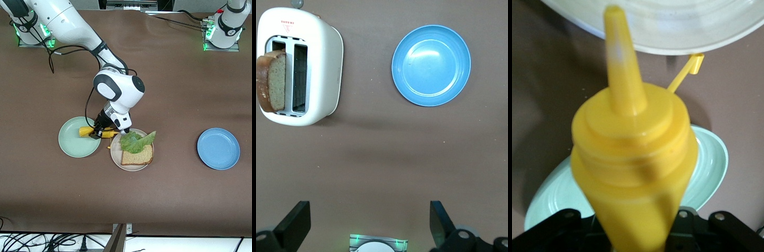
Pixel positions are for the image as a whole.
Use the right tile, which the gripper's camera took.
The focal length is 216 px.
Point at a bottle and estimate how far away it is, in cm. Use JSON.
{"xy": [633, 152], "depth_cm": 7.9}
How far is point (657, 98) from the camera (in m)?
0.10
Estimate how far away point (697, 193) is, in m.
0.28
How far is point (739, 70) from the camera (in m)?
0.20
